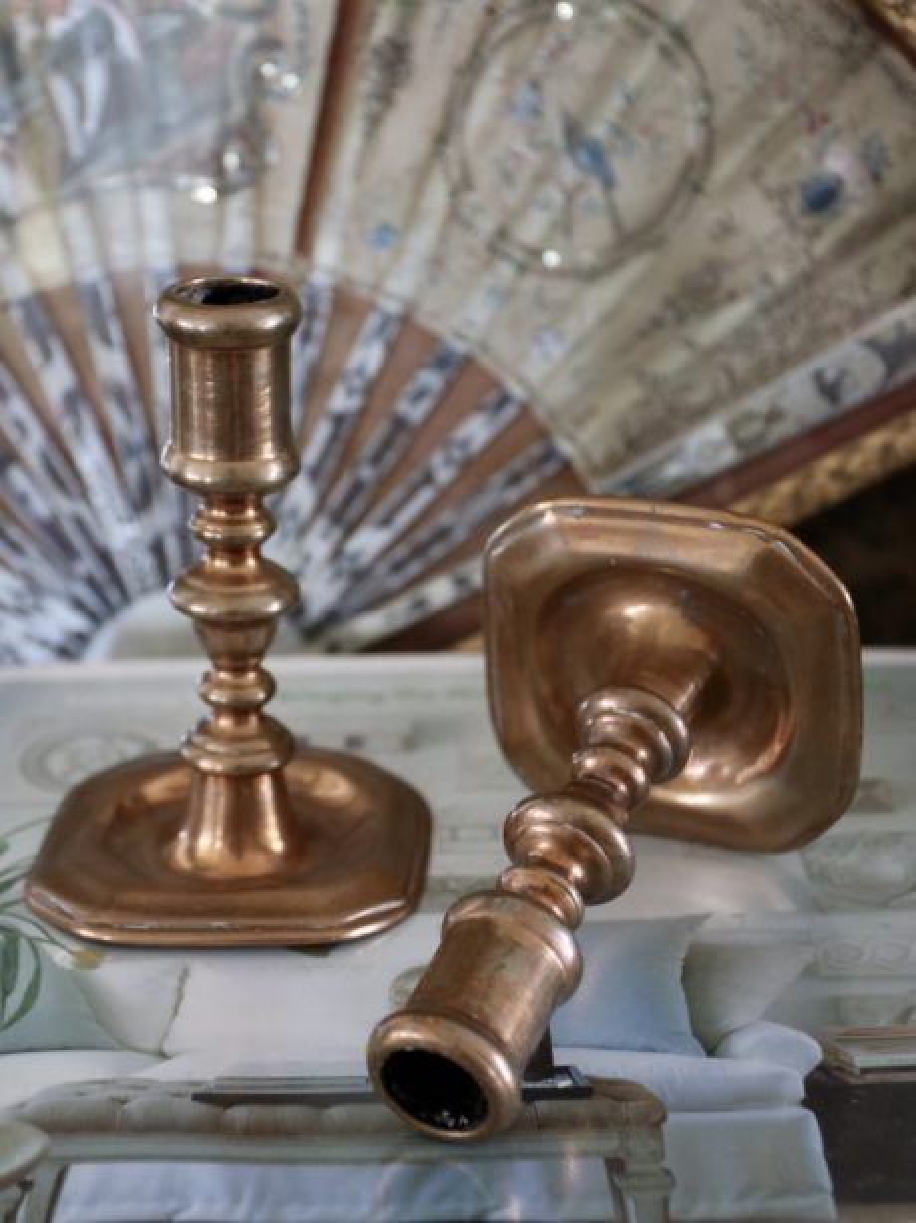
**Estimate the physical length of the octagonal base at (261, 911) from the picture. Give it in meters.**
0.081 m

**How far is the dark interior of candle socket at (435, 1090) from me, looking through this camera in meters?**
0.538 m

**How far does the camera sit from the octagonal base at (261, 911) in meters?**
0.601 m

